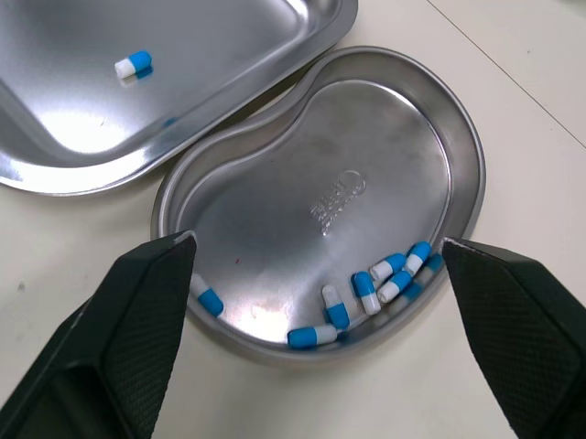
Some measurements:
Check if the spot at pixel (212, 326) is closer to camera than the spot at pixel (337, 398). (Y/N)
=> Y
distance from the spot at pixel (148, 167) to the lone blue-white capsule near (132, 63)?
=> About 0.068 metres
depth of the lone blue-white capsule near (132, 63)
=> About 0.173 metres
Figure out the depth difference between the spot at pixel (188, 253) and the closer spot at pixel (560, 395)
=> About 0.037 metres
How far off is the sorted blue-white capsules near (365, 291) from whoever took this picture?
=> About 0.164 metres
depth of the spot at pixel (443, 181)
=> About 0.196 metres
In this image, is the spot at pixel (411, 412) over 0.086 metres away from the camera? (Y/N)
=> Y
